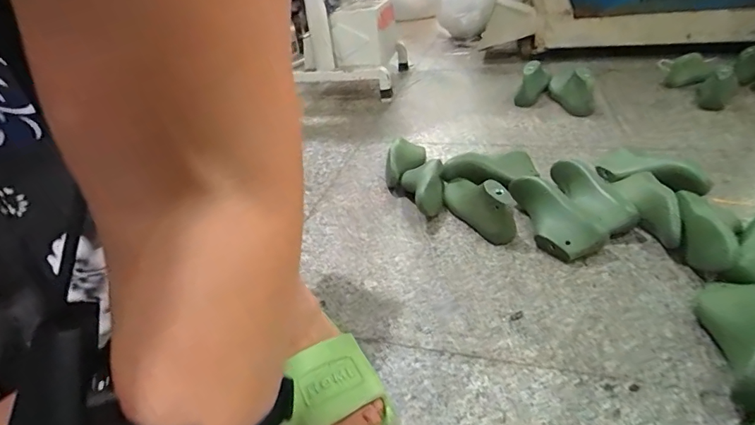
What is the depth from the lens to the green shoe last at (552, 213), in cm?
70.4
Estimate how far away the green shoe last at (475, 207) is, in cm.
73.4
